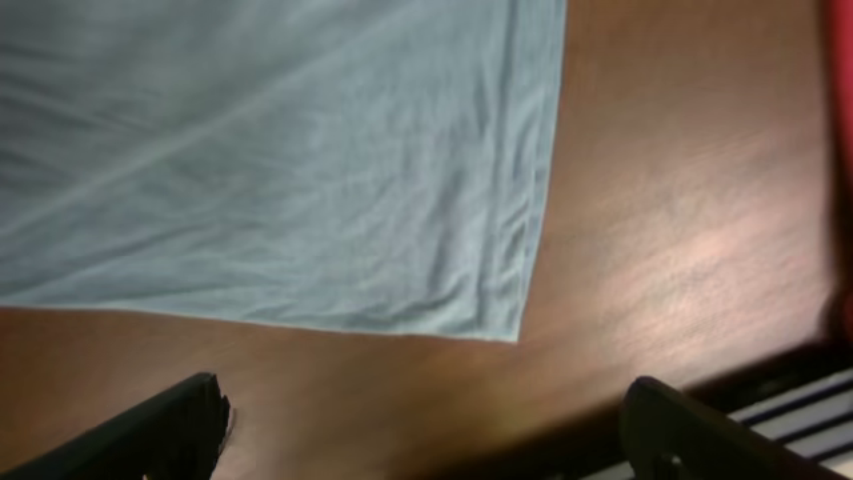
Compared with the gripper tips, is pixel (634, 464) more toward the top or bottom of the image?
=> bottom
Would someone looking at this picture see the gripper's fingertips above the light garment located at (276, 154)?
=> no
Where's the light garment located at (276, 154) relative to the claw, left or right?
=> left
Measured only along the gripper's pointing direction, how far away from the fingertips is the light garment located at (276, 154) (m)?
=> approximately 0.152 m
